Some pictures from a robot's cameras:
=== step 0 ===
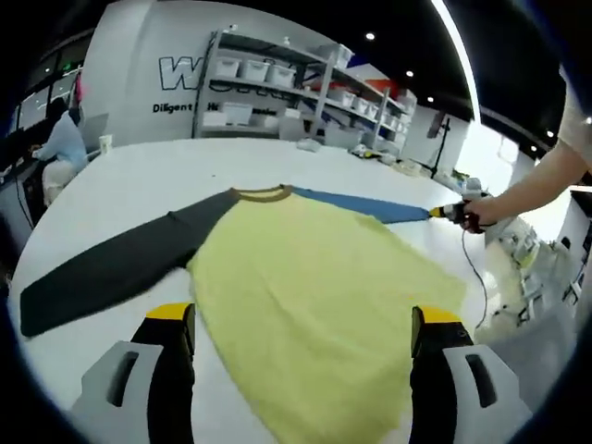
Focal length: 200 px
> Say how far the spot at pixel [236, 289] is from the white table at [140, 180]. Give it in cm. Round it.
~38cm
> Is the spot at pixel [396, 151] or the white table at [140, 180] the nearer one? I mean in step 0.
The white table at [140, 180] sits closer.
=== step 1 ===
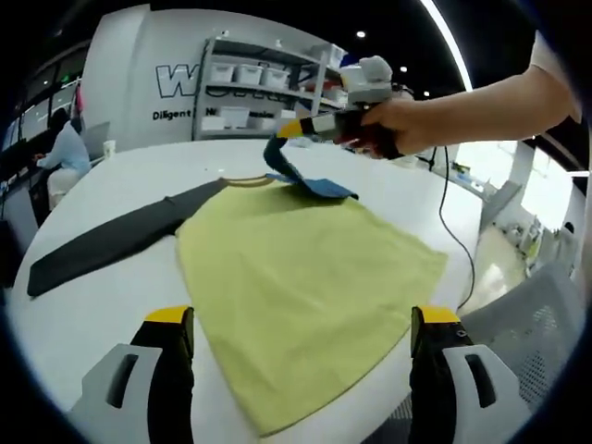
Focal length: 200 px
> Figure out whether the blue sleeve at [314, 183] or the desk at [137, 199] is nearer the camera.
I'd say the desk.
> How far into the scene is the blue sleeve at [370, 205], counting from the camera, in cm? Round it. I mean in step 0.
Approximately 48cm.
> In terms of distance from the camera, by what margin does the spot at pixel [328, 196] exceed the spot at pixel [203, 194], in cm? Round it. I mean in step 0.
Looks like 11cm.
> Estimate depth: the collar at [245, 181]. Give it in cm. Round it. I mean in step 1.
43cm.
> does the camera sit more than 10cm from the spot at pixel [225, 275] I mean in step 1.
yes
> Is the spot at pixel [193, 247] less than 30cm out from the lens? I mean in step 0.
yes
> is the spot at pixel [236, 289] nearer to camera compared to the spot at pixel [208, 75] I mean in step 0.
yes
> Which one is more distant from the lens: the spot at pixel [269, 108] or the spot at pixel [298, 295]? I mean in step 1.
The spot at pixel [269, 108], I'd say.
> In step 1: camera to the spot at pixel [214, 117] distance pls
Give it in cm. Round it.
That's 175cm.
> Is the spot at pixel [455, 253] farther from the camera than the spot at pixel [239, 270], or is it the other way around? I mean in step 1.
The spot at pixel [455, 253] lies farther out.
